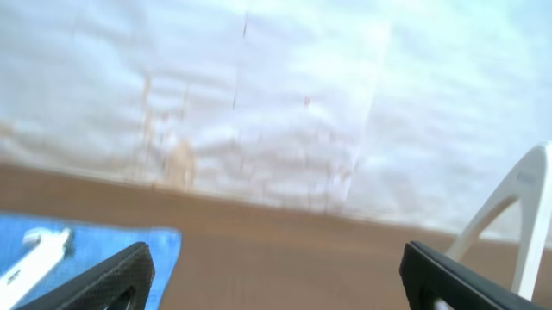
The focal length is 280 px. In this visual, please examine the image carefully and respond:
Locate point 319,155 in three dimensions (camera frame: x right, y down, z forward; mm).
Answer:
(114, -1, 642)

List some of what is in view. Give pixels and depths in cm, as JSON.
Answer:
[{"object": "pipette", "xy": [34, 258], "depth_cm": 33.7}]

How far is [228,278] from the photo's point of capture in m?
0.41

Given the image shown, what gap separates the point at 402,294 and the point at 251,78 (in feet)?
1.59

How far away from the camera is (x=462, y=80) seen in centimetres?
62.5

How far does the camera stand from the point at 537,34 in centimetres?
61.3

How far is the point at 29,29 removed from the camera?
1.786 feet

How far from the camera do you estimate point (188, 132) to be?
611 mm

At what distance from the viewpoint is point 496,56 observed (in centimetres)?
61.8

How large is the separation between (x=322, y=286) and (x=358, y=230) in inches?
9.28

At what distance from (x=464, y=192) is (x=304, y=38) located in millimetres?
549

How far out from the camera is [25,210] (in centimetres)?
45.7

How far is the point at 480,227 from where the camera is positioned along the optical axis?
1.530ft

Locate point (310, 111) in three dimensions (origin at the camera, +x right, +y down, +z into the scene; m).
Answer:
(0.090, -0.098, 0.617)

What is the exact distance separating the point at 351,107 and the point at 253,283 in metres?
0.42

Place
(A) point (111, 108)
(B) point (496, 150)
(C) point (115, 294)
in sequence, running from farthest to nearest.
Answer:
(B) point (496, 150) → (A) point (111, 108) → (C) point (115, 294)

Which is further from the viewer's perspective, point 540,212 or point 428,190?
point 428,190

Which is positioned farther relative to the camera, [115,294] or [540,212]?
[540,212]
